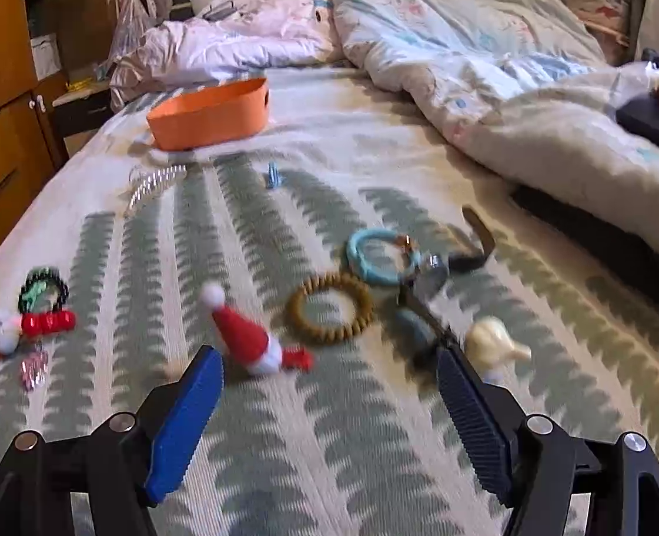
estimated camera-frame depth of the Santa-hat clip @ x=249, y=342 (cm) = 20.1
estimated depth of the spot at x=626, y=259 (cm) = 27.8
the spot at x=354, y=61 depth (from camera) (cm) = 87.8
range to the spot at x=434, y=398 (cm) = 20.1
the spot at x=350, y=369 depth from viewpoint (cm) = 22.0
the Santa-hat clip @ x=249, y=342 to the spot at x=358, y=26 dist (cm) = 102.3
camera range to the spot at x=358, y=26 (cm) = 89.1
